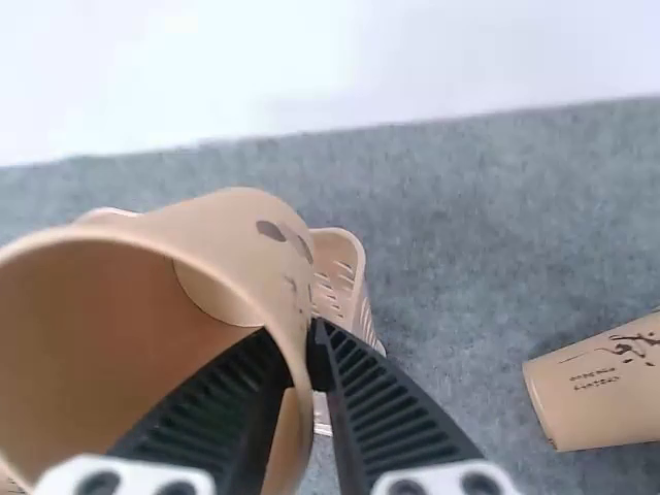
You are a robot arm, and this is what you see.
What distance is the spot at pixel (260, 97) from the camera at?
1. 72.9 centimeters 2. 125.8 centimeters 3. 24.5 centimeters 4. 42.3 centimeters
4. 42.3 centimeters
Measure the straight-line distance from the spot at pixel (599, 23) to the spot at pixel (499, 218).
1. 8.5 centimeters 2. 16.8 centimeters
2. 16.8 centimeters
Camera-to-spot at pixel (487, 342) range?
1. 114.9 centimeters 2. 33.2 centimeters 3. 17.9 centimeters 4. 61.8 centimeters
2. 33.2 centimeters
If I'm looking through this camera, how far away is the spot at pixel (615, 301)?
1. 8.1 centimeters 2. 32.9 centimeters 3. 16.3 centimeters 4. 4.0 centimeters
2. 32.9 centimeters
